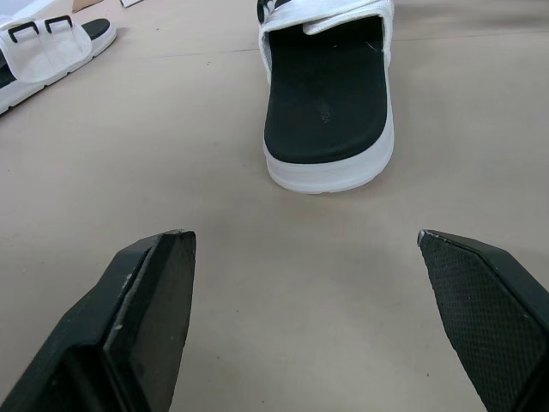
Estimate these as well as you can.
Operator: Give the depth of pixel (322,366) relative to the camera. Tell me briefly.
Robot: Depth: 12.3 cm.
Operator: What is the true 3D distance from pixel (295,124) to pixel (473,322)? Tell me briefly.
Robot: ~13.9 cm
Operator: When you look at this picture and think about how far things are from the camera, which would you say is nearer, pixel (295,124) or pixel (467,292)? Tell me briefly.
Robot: Should be pixel (467,292).
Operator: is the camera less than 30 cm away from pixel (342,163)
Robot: yep
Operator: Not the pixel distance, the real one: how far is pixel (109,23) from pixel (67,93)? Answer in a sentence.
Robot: That's roughly 13.7 cm.
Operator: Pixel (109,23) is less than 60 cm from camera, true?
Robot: yep
